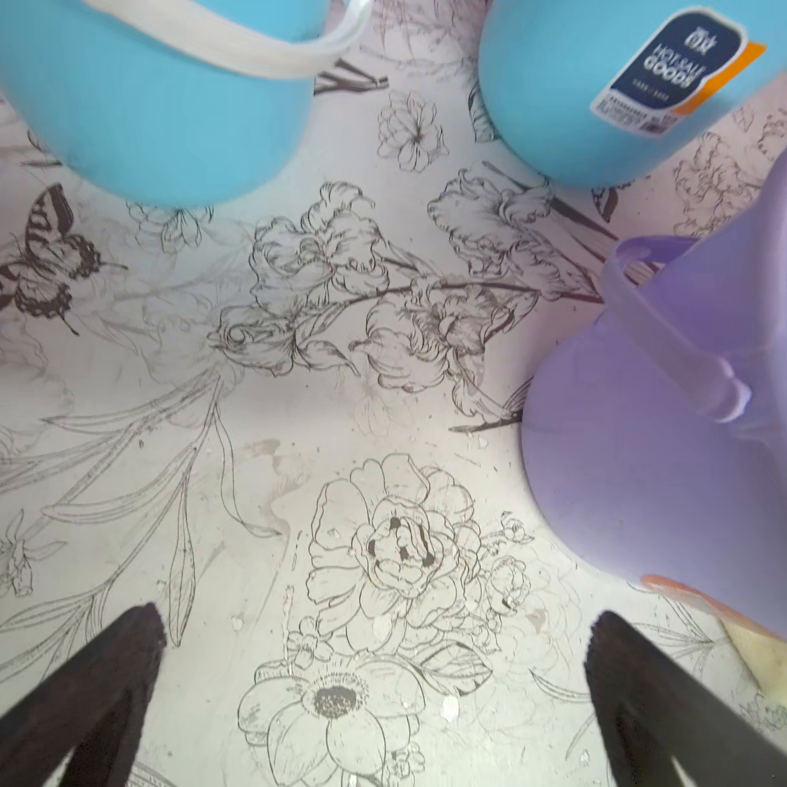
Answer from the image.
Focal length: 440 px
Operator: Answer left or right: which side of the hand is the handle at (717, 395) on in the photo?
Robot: right
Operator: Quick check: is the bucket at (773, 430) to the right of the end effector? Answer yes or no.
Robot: yes
